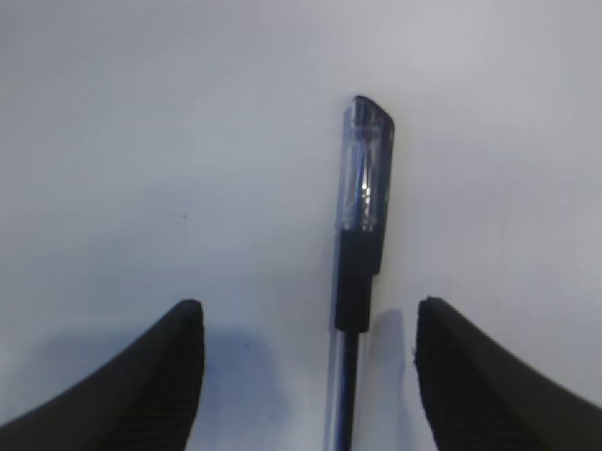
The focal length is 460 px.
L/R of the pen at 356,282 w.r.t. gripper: Right.
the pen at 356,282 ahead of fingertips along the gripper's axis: 0.7 inches.
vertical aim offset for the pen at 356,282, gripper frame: 0.2 inches up.
